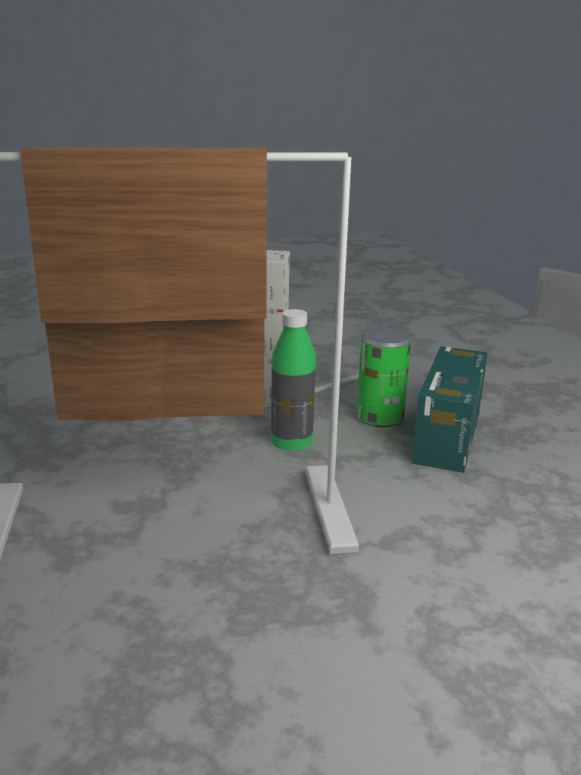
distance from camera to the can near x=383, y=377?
100.0 cm
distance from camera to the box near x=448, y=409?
90.2 cm
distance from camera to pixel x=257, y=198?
68.8 cm
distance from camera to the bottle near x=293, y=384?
93.3 cm
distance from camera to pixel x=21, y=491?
86.4 cm
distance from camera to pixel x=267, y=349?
104.5 cm
